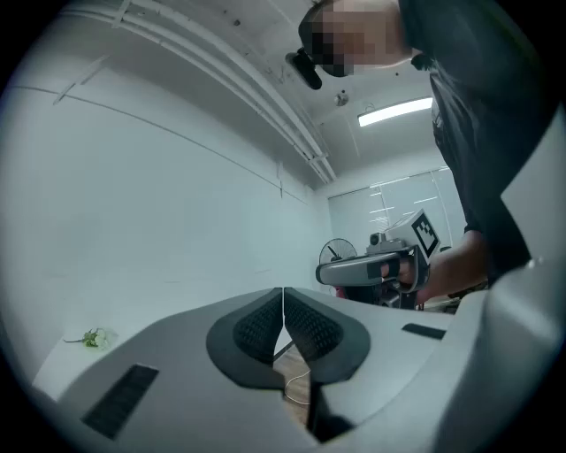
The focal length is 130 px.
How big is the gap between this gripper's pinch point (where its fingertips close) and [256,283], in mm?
1200

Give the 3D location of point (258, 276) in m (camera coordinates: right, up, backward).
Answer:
(-0.232, -0.486, -1.214)

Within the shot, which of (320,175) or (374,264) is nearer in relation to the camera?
(374,264)

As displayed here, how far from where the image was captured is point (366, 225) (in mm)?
2241

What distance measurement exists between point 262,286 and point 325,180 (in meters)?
2.34

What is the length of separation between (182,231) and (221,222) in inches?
12.18

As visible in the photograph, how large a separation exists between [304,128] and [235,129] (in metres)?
0.82

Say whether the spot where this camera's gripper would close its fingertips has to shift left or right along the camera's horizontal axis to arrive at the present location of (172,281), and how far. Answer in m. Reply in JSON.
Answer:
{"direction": "left", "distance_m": 0.680}

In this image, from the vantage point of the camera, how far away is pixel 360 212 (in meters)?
2.33

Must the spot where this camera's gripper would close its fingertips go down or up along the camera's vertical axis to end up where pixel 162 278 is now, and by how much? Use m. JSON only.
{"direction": "down", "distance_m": 0.259}

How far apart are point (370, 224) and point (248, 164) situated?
89.23 inches

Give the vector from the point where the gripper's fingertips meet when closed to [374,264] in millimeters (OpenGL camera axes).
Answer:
(100, 8, -26)

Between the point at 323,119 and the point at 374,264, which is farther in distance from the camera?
the point at 323,119

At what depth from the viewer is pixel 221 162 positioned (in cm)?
108.0

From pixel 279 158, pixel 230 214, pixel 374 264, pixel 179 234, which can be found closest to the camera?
pixel 374 264

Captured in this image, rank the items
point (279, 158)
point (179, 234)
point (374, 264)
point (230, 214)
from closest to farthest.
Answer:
point (374, 264), point (179, 234), point (230, 214), point (279, 158)

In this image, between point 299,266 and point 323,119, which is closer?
point 299,266

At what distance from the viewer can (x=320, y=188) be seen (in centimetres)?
279.0

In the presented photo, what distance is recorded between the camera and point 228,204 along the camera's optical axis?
1.09 m

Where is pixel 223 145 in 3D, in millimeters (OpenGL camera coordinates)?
(-575, 772, -1112)

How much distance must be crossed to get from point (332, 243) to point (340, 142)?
7.427ft

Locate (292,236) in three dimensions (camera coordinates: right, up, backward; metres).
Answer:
(0.127, -0.153, -1.820)

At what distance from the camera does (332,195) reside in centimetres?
264.0

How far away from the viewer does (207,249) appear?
87.6 cm

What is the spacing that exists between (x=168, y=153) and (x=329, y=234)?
8.589 feet

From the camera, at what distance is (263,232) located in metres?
1.39

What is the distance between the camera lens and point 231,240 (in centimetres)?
105.8
